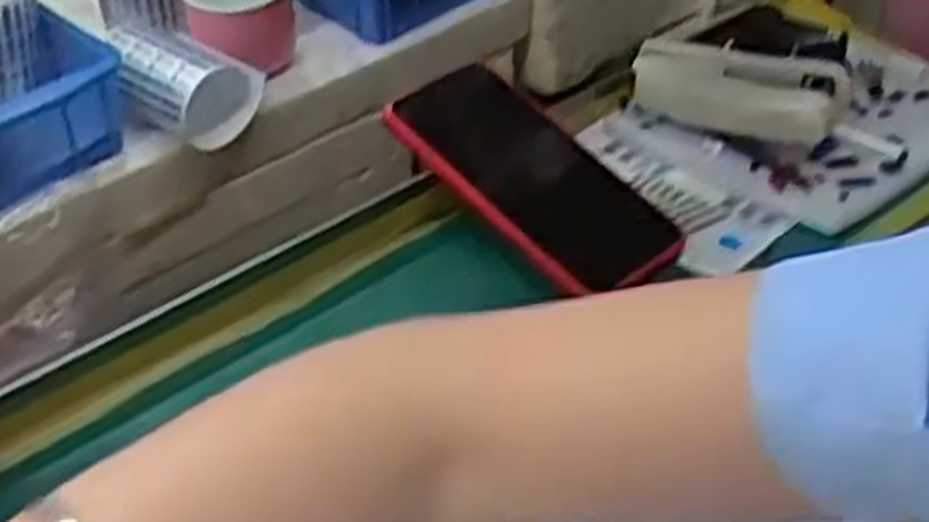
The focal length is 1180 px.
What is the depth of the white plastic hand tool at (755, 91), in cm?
68.0
